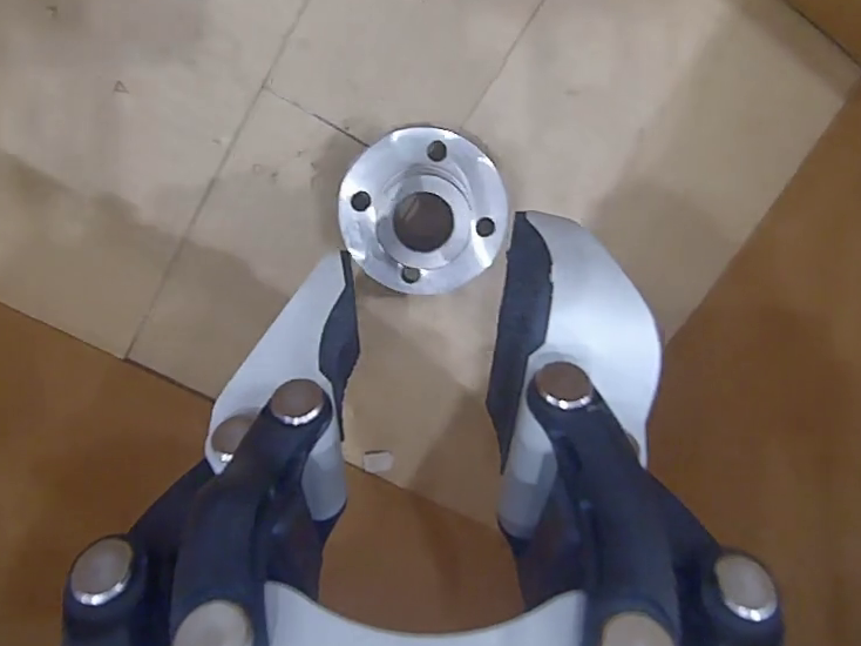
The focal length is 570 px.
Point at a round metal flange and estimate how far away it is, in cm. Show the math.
Pixel: (425, 209)
Endpoints: (379, 139), (466, 280)
Size in the image = √((466 − 379)² + (280 − 139)²) = 166 px
Physical size ≈ 5.4 cm
Distance from the camera = focal length × physical size / size in the image = 570 × 5.4 / 166 = 18.5 cm
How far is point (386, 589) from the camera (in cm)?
17.9
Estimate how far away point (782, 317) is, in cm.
17.3
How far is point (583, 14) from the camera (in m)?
0.18
